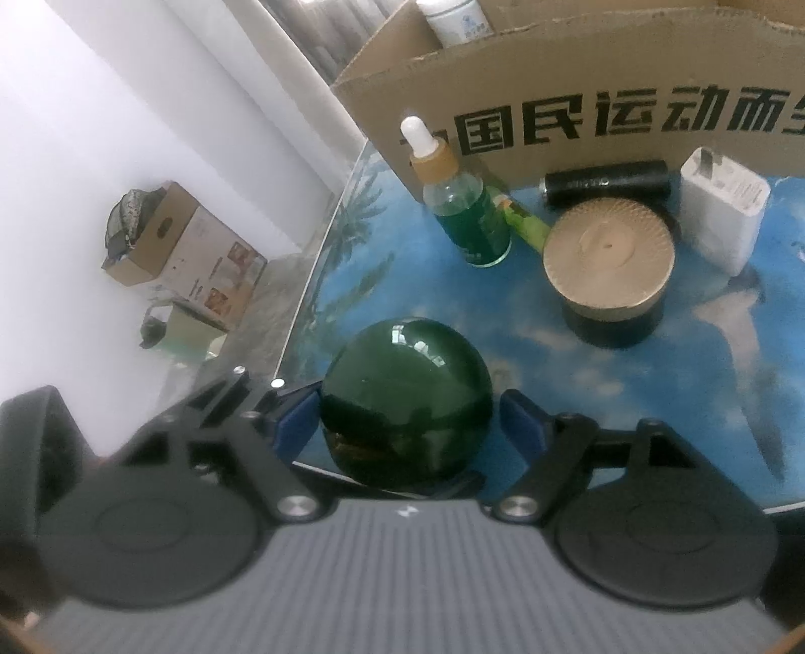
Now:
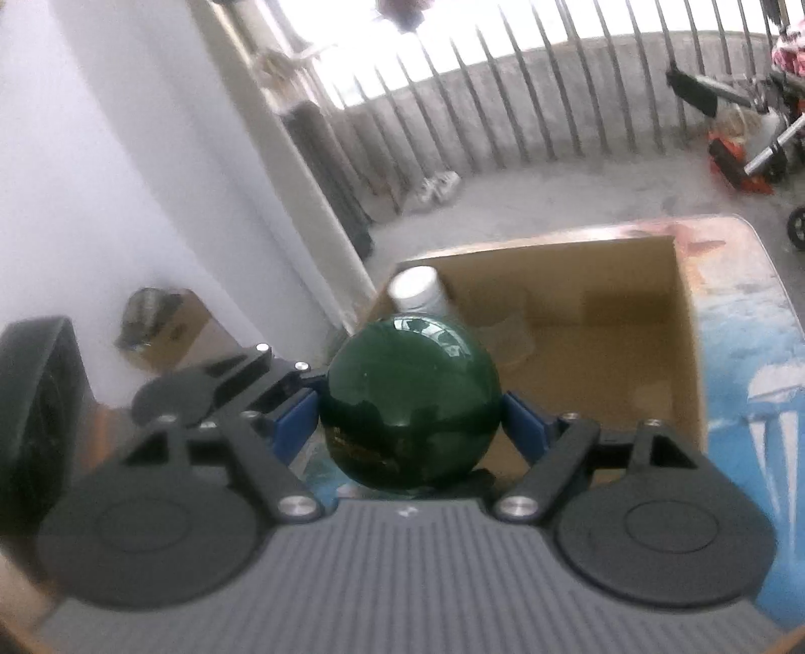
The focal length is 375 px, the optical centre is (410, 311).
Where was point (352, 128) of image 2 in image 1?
[326, 18]
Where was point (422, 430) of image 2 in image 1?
moved
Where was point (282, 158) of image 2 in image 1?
[259, 24]
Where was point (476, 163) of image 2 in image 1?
hidden
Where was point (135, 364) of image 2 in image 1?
[125, 283]
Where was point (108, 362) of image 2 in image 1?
[96, 288]
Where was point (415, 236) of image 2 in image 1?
hidden
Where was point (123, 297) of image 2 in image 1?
[104, 218]
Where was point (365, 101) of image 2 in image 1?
out of view
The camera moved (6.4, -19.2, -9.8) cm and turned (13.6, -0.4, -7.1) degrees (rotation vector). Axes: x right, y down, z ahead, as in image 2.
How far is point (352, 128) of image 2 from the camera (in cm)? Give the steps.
In image 1: (326, 18)
Lens distortion: too large to triangulate
Depth by eye ≈ 211.6 cm
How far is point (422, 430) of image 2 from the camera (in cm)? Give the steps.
In image 1: it moved, so can't triangulate
Depth by eye ≈ 10.9 cm
